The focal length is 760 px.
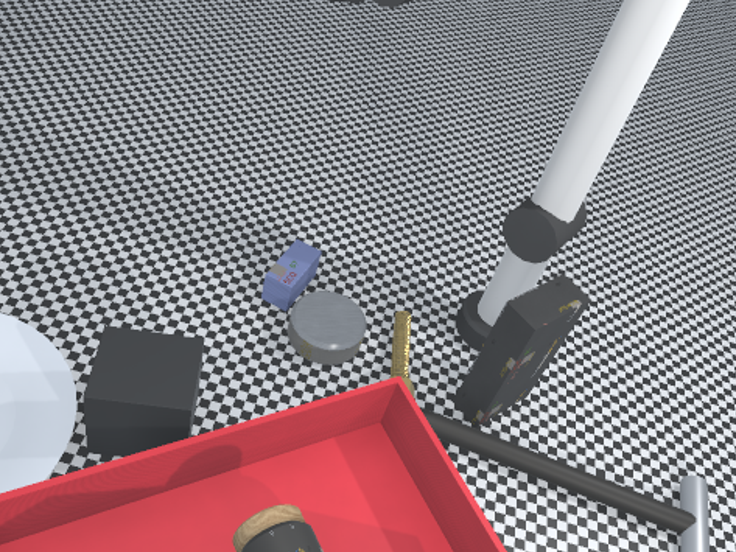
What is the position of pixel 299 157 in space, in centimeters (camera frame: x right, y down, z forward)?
(-9.7, -16.6, 107.3)

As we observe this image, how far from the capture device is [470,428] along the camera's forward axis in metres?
0.786

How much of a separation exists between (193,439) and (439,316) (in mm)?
373

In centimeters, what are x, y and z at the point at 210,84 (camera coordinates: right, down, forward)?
(-23.6, -28.7, 114.6)

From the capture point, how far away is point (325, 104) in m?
1.179

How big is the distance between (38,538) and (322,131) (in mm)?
695

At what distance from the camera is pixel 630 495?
77.3 cm

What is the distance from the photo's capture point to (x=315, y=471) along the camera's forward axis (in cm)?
73.4

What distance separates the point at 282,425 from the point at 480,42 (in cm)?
98.1

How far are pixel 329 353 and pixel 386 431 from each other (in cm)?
10.3

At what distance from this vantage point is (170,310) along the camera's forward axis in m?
0.834

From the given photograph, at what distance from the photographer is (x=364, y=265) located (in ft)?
3.129

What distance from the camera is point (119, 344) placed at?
0.676 m

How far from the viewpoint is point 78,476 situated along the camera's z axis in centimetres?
60.2

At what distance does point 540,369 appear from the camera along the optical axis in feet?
2.671

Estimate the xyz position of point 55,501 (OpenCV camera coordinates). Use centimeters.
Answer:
(-25.5, 18.4, 61.0)
